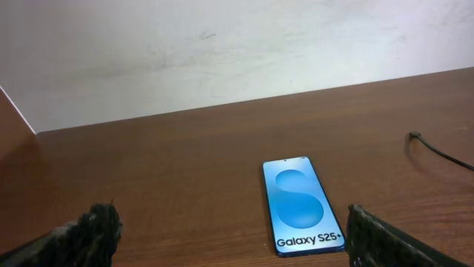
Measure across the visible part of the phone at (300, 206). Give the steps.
Physical size: about 7.5 cm
Endpoints: (270, 212), (328, 202)
Size in the image = sqrt((328 - 270)^2 + (212 - 202)^2) = 59 px
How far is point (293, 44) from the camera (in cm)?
56.1
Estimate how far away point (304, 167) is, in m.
0.36
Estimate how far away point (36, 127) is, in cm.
65.1
